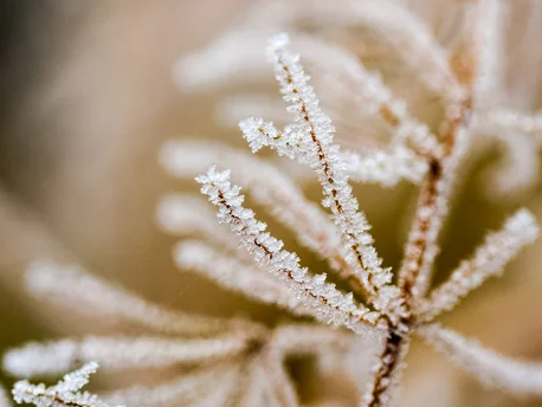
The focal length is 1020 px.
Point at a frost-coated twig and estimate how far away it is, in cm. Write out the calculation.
Pixel: (321, 161)
Edge pixels: (271, 43), (392, 312)
Span in the image = √((392 − 271)² + (312 − 43)²) = 295 px
True span ≈ 2.8 cm
Depth = focal length × true span / span in the image = 1020 × 2.8 / 295 = 9.7 cm
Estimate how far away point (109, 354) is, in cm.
12.2
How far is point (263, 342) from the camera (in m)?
0.13
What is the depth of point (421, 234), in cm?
11.1
